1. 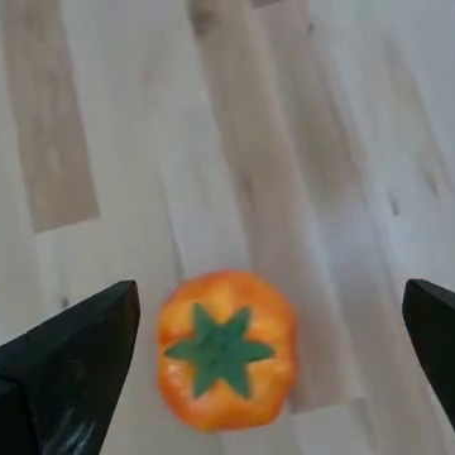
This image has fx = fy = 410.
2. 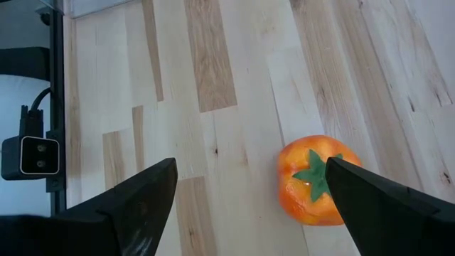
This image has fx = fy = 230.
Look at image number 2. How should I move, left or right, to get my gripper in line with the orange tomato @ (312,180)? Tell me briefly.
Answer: Right!
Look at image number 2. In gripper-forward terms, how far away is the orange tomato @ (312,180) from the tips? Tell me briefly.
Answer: About 2.5 in, forward only.
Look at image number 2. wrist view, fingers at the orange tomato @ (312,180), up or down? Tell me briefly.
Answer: Down, in the camera frame.
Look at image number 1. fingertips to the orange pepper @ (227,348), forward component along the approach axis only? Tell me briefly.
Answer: 2.4 in or so.
